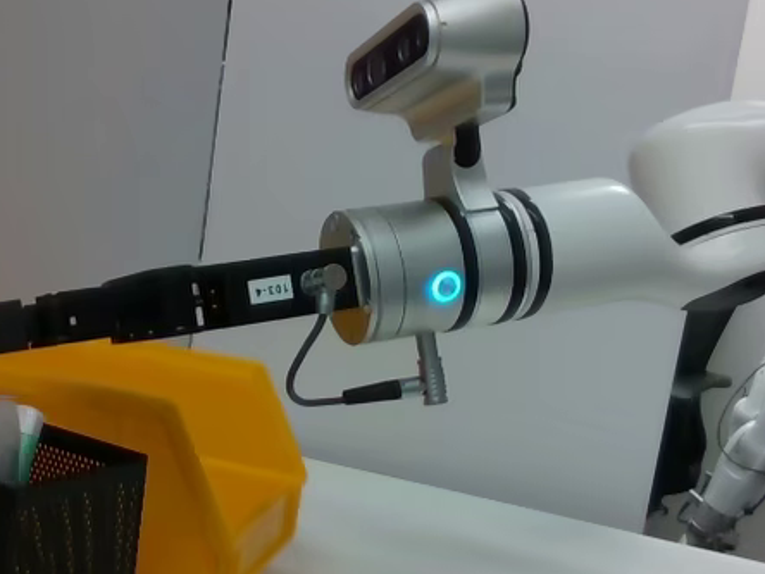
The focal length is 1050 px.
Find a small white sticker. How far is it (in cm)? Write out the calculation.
Position in the image: (271, 283)
Opposite edges: (248, 293), (292, 286)
Size in pixels = √((292 − 248)² + (293 − 286)²) = 45 px
True size ≈ 1.7 cm
Depth = focal length × true size / size in pixels = 1050 × 1.7 / 45 = 39.7 cm
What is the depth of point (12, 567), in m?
0.361
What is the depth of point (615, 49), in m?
0.800
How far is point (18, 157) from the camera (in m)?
0.651
